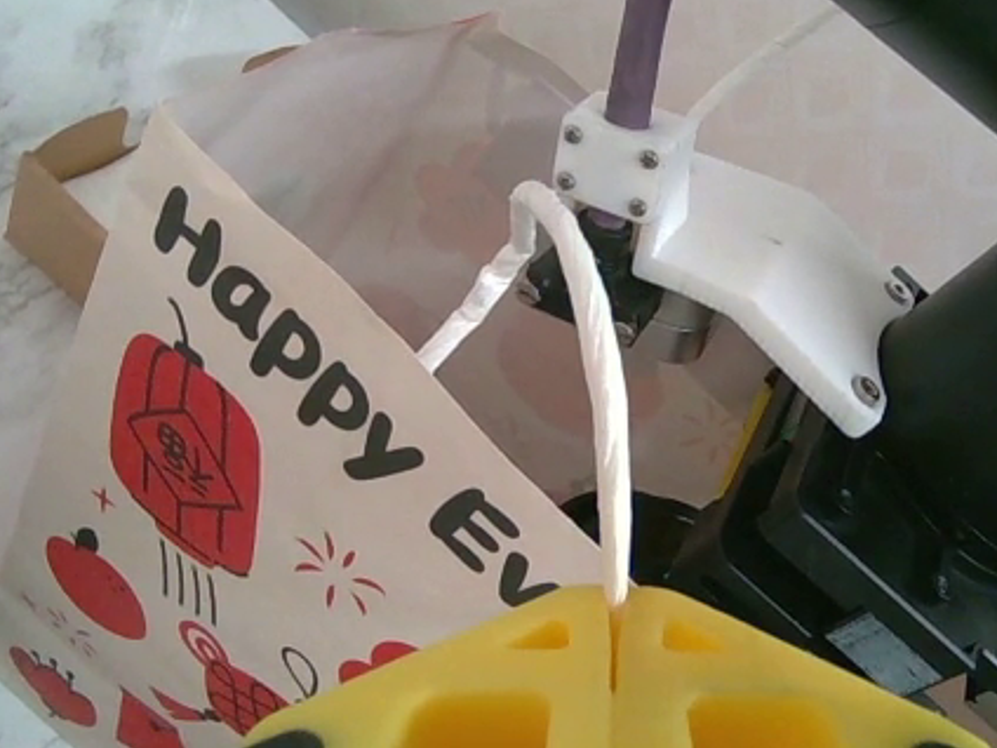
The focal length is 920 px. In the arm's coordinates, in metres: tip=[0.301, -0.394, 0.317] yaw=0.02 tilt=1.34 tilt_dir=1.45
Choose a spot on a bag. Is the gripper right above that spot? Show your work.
Bag: at (264, 511)
Spot straight below the gripper: below the picture
Gap right in the picture ≈ -0.026 m
Gap up in the picture ≈ 0.067 m
Picture right, in the arm's axes = (cos(yaw), sin(yaw)) = (cos(0.02), sin(0.02)) = (1.000, 0.020)
Picture up, in the arm's axes = (-sin(yaw), cos(yaw)) = (-0.020, 1.000)
Move = gap right × picture right + gap up × picture up = -0.026 × (1.000, 0.020) + 0.067 × (-0.020, 1.000) = (-0.027, 0.066) m
New position = tip + move = (0.301, -0.394) + (-0.027, 0.066) = (0.274, -0.328) m
Distance to move = √((-0.027)² + 0.066²) = 0.071 m
Lined up (within 0.02 m)? 0.071 ≥ 0.02, so no
